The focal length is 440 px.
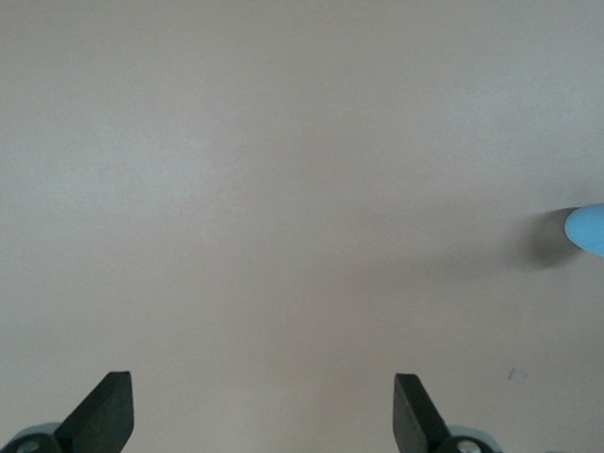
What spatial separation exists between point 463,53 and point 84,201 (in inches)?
22.11

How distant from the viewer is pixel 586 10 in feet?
1.979

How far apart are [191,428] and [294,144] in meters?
0.444

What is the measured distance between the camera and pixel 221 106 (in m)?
0.604

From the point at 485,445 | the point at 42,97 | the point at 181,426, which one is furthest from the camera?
the point at 181,426

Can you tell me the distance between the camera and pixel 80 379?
639 mm

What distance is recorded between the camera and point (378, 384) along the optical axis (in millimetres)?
650

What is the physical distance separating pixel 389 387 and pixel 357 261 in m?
0.195

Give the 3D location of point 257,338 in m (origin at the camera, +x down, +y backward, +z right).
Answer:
(0.162, -0.639, -0.064)

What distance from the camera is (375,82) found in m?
0.606

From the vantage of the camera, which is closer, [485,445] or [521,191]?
[485,445]

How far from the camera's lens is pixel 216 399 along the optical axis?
647 mm

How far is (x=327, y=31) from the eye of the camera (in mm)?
598

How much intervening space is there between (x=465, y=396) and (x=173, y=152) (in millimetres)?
550

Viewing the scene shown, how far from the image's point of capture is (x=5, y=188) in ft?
1.996

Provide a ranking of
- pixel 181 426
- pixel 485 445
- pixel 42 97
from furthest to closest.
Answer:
pixel 181 426, pixel 42 97, pixel 485 445

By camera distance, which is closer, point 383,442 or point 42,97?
point 42,97

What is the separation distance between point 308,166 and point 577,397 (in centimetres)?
52.4

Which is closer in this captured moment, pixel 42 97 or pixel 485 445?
pixel 485 445

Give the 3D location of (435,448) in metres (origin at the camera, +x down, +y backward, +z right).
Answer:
(0.057, -0.113, 0.034)

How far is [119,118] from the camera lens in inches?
23.72

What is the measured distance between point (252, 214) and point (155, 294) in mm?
182

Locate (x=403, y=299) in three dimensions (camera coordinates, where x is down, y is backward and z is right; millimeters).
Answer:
(104, -638, 145)
